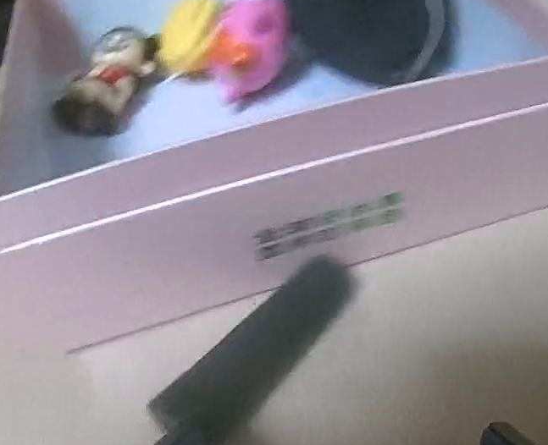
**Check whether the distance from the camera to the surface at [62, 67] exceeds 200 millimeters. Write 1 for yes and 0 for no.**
1

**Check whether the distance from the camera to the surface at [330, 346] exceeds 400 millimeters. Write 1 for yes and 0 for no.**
0

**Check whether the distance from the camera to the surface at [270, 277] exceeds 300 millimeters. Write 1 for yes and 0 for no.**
0

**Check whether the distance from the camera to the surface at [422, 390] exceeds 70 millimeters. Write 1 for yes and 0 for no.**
1

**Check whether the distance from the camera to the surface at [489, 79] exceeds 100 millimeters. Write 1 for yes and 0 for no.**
1

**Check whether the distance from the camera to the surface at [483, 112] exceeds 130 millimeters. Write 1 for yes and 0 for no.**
1

